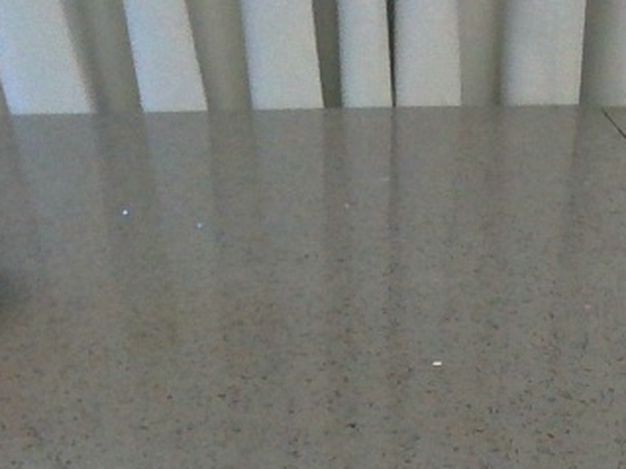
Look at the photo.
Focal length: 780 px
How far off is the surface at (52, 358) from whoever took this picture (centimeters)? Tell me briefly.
36.4 cm.
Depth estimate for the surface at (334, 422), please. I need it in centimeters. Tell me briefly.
Approximately 30.8 cm.
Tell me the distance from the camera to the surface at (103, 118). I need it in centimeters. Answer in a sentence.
It's 73.7 cm away.
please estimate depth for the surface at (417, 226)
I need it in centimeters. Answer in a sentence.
I'd estimate 48.1 cm.
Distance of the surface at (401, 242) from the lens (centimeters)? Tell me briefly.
Approximately 46.4 cm.
